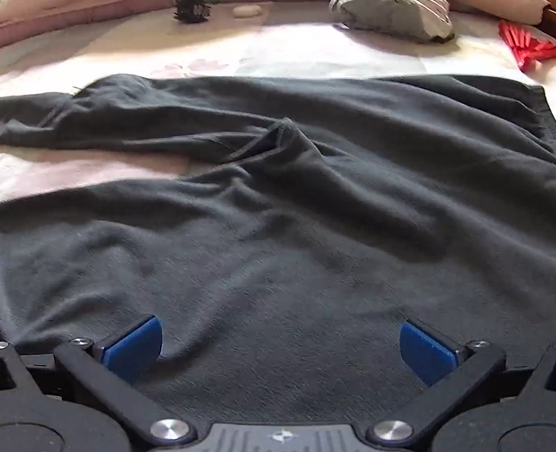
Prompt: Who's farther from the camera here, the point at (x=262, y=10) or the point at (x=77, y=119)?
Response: Farther: the point at (x=262, y=10)

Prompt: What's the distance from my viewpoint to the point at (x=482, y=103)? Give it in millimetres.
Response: Estimated at 308 millimetres.

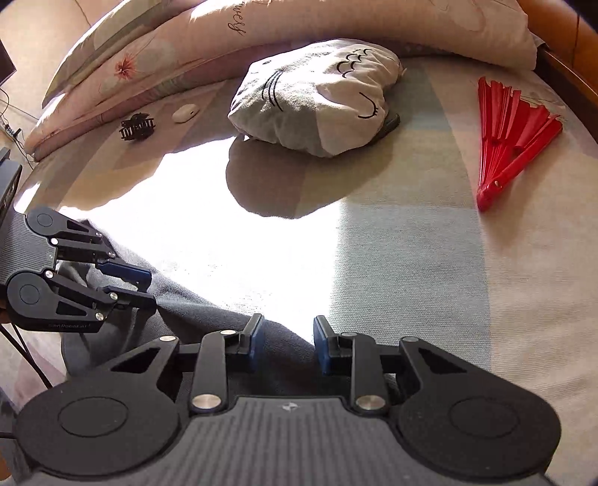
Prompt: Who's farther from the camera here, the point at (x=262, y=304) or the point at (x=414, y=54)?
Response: Farther: the point at (x=414, y=54)

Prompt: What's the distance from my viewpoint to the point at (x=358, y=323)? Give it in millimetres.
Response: Estimated at 195 millimetres.

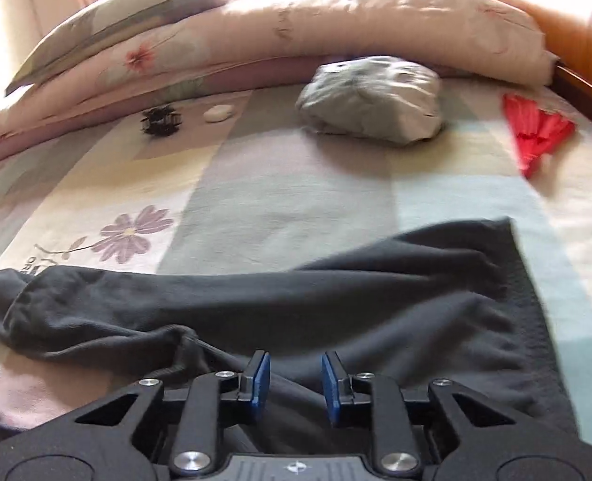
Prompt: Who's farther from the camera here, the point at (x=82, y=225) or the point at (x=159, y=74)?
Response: Farther: the point at (x=159, y=74)

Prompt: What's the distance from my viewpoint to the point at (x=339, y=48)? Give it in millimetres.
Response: Estimated at 620 millimetres.

